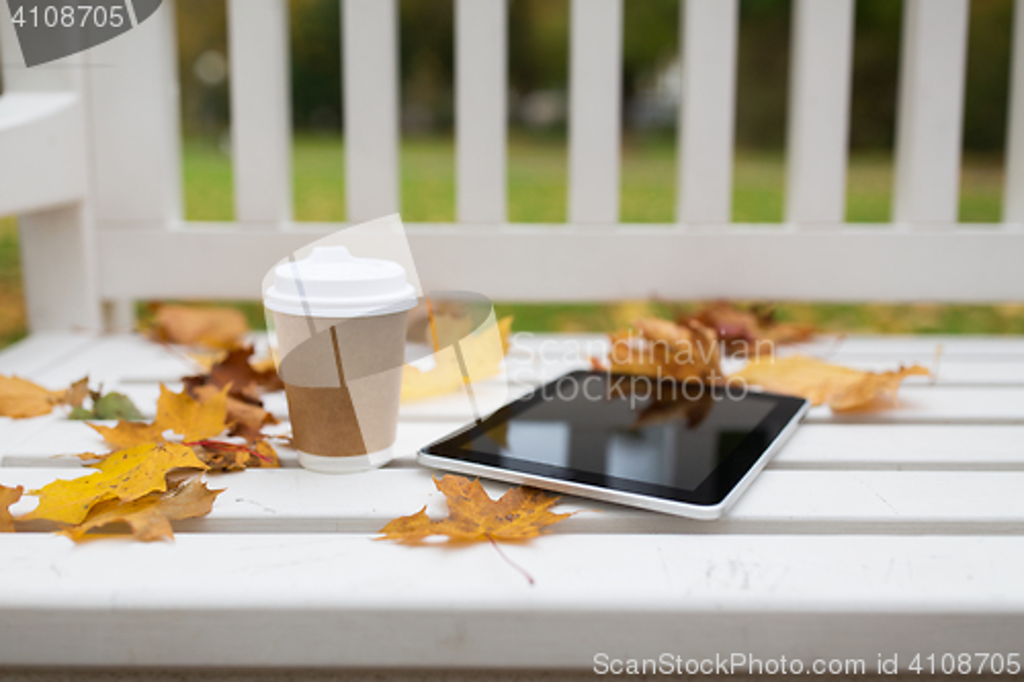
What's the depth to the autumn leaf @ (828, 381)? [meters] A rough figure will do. 0.90 m
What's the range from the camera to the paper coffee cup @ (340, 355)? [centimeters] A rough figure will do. 68 cm
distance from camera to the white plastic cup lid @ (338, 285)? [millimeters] 669 mm
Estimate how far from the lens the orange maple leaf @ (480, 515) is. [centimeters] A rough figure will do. 66 cm
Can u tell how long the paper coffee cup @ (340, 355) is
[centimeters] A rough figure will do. 12 cm
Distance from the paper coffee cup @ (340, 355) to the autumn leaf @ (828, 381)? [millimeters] 382 mm
